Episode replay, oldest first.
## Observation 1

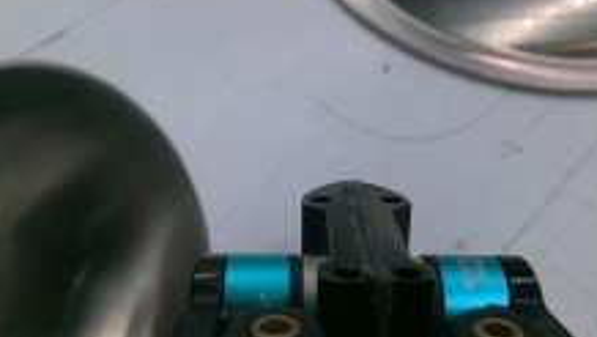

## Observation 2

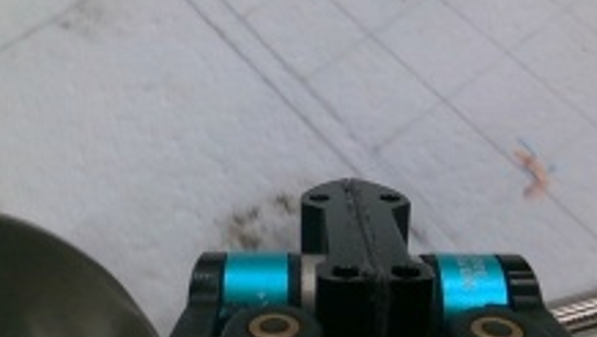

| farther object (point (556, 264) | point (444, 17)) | point (444, 17) |
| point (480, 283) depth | 78 millimetres |
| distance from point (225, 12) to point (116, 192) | 52 millimetres |
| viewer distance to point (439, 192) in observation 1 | 141 millimetres |
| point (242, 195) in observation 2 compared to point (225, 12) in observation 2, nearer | point (242, 195) in observation 2 |
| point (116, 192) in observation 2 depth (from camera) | 121 millimetres |
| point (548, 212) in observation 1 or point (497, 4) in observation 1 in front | point (548, 212) in observation 1 |
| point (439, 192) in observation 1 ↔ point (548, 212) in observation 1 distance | 26 millimetres |
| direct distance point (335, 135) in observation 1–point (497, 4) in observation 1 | 64 millimetres |
